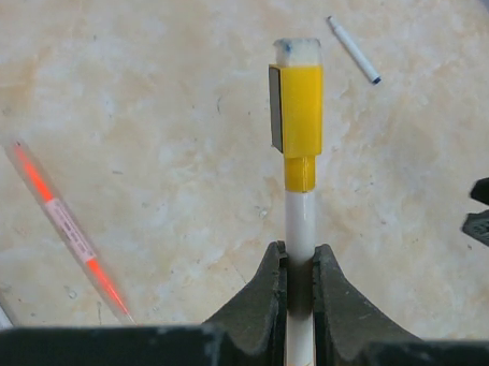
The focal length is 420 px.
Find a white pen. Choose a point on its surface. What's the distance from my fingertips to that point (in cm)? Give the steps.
Where the fingertips would meet: at (303, 255), depth ≈ 14.9 cm
White pen: at (340, 31), depth ≈ 43.5 cm
Forward = object depth − fingertip depth = 43.5 − 14.9 = 28.6 cm
Right of the fingertips ≈ 4.0 cm
Down from the fingertips ≈ -19.6 cm
Straight-line distance = √(forward² + right² + down²) = √(28.6² + 4.0² + (-19.6)²) = 34.9 cm
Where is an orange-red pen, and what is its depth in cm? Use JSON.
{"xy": [36, 179], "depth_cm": 28.4}
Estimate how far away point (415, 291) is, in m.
0.42
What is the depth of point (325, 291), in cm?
9.8
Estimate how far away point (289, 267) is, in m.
0.12
